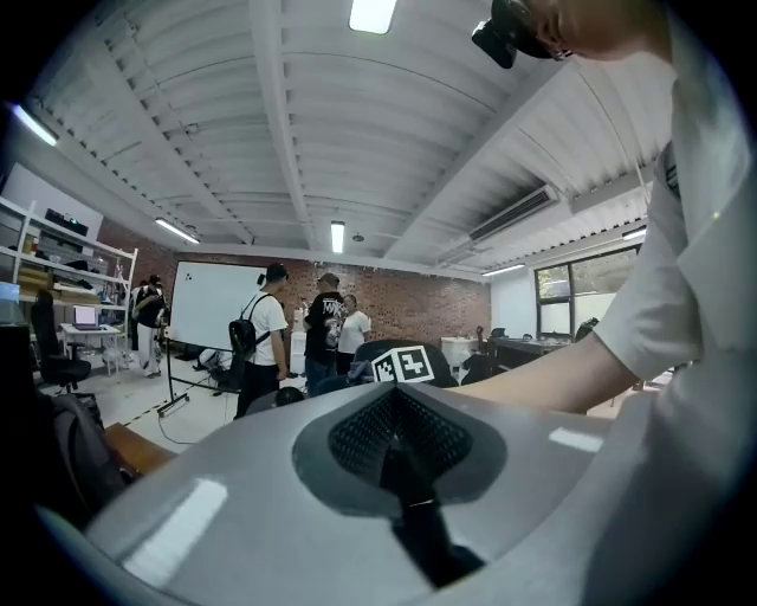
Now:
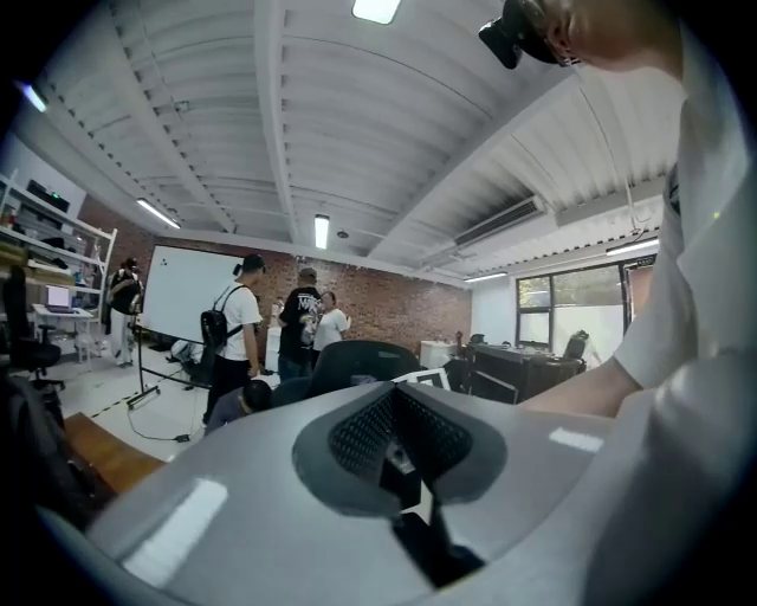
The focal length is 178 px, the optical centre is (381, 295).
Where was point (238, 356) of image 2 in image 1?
[267, 362]
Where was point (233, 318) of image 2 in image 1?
[261, 326]
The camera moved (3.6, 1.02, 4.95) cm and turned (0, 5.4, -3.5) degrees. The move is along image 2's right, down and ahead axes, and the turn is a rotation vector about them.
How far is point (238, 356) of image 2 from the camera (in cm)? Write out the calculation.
Same point in image 1: (267, 362)
Lens distortion: too large to triangulate
Depth by eye ≈ 102.9 cm
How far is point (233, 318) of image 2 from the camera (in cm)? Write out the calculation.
Same point in image 1: (261, 326)
Lens distortion: too large to triangulate
Depth by eye ≈ 102.7 cm
